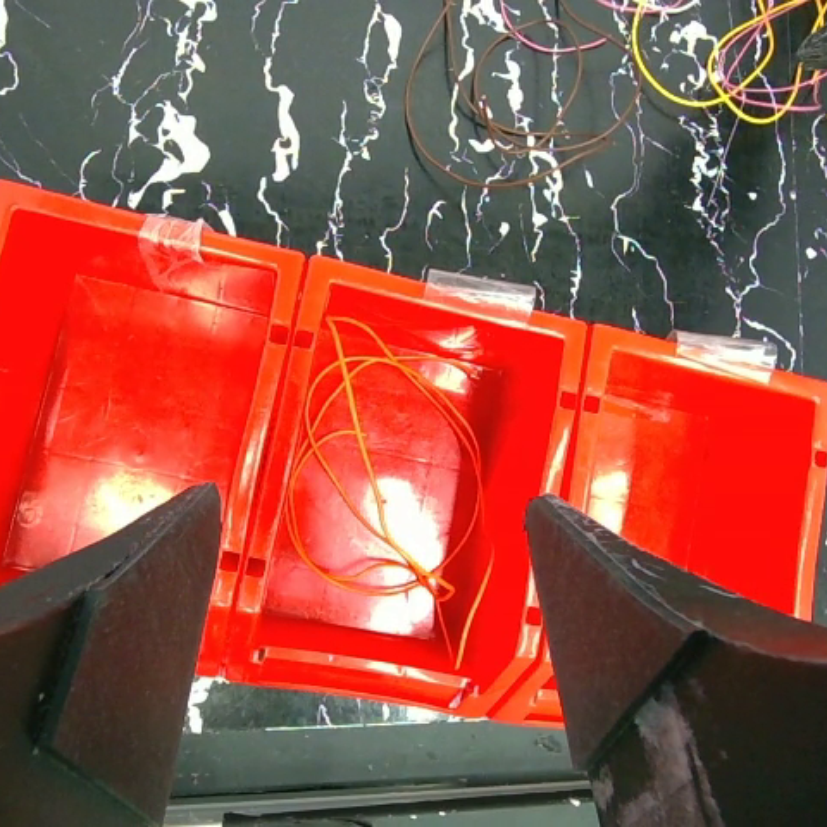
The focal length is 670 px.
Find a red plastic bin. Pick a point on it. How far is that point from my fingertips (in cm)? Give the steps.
Where the fingertips would meet: pixel (378, 507), depth ≈ 14.9 cm
Red plastic bin: pixel (305, 633), depth ≈ 30.4 cm
Ahead = object depth - fingertip depth = 30.4 - 14.9 = 15.5 cm
Right of the fingertips ≈ -3.5 cm
Down from the fingertips ≈ 7.7 cm
Straight-line distance = √(ahead² + right² + down²) = √(15.5² + (-3.5)² + 7.7²) = 17.7 cm
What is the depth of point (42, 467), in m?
0.312
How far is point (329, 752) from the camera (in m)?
0.335
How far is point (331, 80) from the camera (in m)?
0.356
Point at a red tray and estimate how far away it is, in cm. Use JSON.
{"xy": [111, 378], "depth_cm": 32.1}
